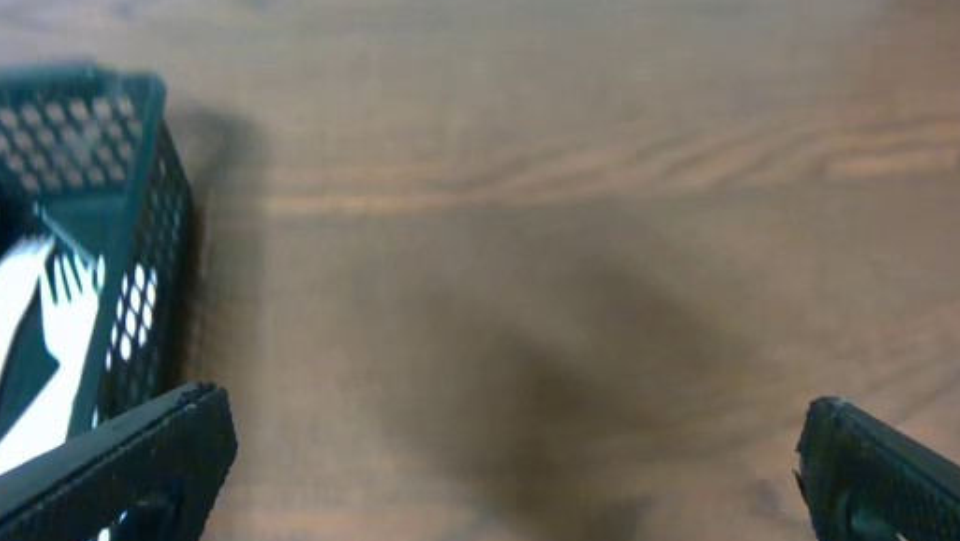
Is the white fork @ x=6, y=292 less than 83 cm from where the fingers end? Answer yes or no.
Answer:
Yes.
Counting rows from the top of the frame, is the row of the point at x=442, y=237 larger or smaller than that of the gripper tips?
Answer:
Smaller.
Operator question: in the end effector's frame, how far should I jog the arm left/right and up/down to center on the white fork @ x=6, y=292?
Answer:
Left 27.4 cm; down 10.2 cm.
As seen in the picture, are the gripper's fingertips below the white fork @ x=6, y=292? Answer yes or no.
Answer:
Yes.
